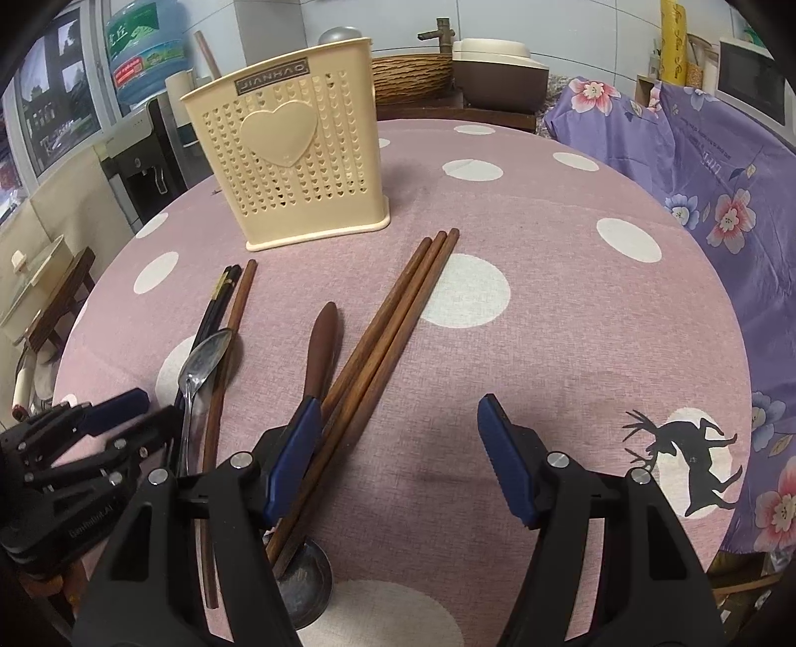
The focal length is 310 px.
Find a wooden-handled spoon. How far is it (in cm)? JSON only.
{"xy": [318, 348], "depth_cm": 16.6}
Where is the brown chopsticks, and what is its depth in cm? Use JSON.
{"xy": [398, 309], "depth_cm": 18.6}
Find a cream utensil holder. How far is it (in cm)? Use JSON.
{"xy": [294, 159], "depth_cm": 19.4}
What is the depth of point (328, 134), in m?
0.184
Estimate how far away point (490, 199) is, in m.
0.272
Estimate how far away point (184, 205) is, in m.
0.390
